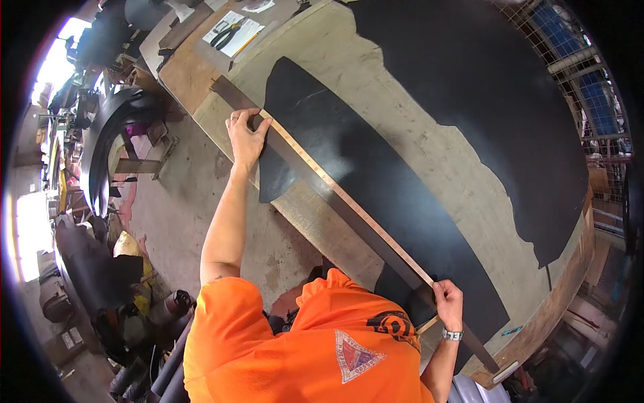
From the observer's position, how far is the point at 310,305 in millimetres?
400

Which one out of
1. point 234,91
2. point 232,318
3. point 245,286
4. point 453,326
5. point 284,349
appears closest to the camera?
point 284,349

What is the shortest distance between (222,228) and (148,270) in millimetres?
2093

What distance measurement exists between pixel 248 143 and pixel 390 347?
45.6 cm

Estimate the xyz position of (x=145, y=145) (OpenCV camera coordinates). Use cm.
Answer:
(-188.7, -66.6, 147.3)

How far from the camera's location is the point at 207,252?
1.069 feet

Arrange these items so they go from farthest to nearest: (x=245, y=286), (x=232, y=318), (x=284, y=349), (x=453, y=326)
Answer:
(x=453, y=326) > (x=245, y=286) > (x=232, y=318) > (x=284, y=349)

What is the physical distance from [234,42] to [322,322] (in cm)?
78.2

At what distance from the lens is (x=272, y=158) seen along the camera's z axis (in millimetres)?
467

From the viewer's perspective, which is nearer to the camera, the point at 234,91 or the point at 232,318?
the point at 232,318

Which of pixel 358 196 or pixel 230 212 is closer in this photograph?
pixel 230 212

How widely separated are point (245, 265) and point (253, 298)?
4.318ft

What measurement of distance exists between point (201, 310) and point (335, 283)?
33.3 cm

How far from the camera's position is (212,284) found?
257mm

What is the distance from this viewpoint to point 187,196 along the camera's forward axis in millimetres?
1419

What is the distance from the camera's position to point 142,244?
4.968ft

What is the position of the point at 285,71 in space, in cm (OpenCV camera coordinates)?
(-10.1, -35.2, 43.6)

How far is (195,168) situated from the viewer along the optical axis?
1.387m

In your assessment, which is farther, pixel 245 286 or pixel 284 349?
pixel 245 286

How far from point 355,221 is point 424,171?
207 millimetres

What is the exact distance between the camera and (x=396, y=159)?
1.480 feet

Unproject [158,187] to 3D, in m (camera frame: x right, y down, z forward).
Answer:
(-1.548, -0.198, 1.449)

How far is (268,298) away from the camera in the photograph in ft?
4.769
